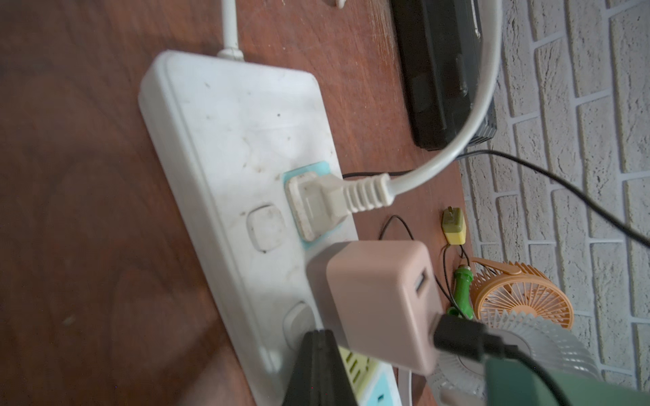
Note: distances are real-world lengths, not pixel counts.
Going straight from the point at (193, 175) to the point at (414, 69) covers 30.6 centimeters.
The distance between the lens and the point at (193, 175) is 7.2 centimeters.
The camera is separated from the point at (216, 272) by 8.3 centimeters.
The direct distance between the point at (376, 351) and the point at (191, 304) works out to 7.5 centimeters.
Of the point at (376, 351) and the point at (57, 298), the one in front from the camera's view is the point at (57, 298).
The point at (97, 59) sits 7.3 centimeters from the camera.
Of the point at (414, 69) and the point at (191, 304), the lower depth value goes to the point at (191, 304).
